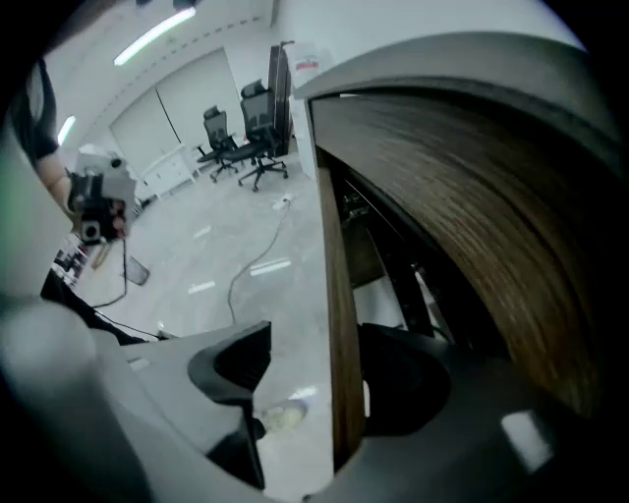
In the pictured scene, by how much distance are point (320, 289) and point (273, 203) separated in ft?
3.009

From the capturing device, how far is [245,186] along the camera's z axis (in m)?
1.618

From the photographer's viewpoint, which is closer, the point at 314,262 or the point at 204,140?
the point at 314,262

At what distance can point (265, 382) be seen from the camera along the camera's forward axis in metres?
0.524

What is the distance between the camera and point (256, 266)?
89.7 cm

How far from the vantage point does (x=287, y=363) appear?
1.879ft

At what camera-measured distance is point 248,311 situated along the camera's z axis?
2.393ft

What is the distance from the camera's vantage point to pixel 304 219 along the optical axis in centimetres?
109.6

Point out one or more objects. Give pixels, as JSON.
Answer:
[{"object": "wood-brown cabinet door", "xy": [334, 276]}]

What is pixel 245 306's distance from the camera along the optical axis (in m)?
0.751

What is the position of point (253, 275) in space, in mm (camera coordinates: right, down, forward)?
(-391, 140, 860)

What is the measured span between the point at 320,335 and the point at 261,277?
470 millimetres

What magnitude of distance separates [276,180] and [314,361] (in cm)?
170.6

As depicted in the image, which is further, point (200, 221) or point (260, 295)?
point (200, 221)

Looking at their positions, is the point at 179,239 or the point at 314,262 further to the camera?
the point at 179,239

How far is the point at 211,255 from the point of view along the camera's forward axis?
1.004 meters

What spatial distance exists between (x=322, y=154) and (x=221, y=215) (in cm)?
151.9

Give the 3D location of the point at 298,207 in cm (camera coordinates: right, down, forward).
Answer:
(-15.5, -37.3, 119.3)
